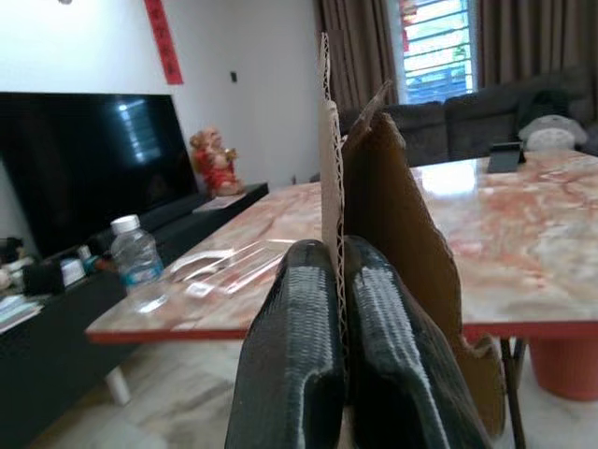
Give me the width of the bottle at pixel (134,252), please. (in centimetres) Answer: It measures about 5.5 centimetres.
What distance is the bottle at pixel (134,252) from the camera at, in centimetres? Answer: 50.6 centimetres.
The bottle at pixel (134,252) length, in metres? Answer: I'd say 0.133 metres.
